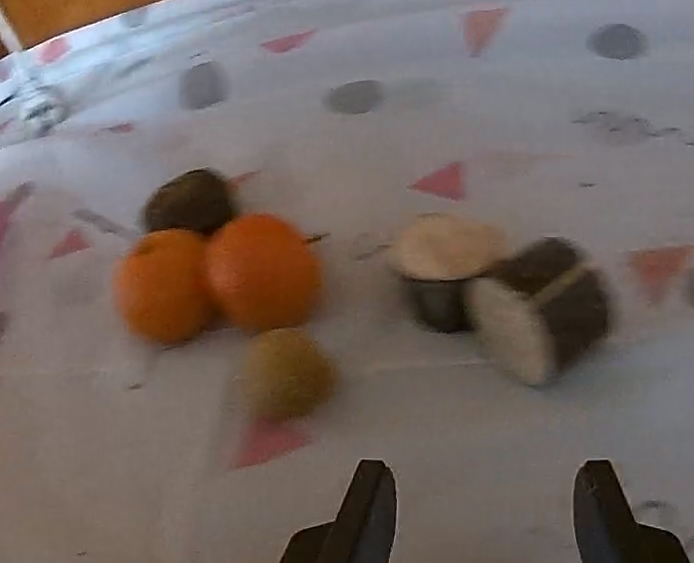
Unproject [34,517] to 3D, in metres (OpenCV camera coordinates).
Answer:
(-0.110, 0.076, 0.178)

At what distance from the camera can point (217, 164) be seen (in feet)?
0.977

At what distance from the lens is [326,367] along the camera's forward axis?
7.05 inches

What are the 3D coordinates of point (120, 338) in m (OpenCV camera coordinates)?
(-0.089, 0.021, 0.228)

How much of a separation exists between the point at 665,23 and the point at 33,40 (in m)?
0.541

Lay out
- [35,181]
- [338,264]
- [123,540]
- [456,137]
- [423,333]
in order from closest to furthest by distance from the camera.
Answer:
[123,540] → [423,333] → [338,264] → [456,137] → [35,181]

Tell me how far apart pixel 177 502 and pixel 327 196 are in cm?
13.9

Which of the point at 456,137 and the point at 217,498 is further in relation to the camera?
the point at 456,137

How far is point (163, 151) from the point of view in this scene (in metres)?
0.322

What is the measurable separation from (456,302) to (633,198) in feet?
0.291

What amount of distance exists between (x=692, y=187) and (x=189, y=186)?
20.3 centimetres

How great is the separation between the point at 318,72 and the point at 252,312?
6.95 inches

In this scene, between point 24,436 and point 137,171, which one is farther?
point 137,171

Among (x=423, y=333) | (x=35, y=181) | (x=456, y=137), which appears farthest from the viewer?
(x=35, y=181)

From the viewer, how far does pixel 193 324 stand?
21.2 cm

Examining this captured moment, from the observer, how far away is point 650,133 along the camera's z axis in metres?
0.236

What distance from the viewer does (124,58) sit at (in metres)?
0.463

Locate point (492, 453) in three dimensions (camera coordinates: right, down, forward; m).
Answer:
(0.038, 0.046, 0.156)

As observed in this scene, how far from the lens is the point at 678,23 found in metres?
0.270

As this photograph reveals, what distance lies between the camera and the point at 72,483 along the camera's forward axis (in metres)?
0.184

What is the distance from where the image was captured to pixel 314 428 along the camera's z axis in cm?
17.8

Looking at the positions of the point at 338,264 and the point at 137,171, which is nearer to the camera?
the point at 338,264

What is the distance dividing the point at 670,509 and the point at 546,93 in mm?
207
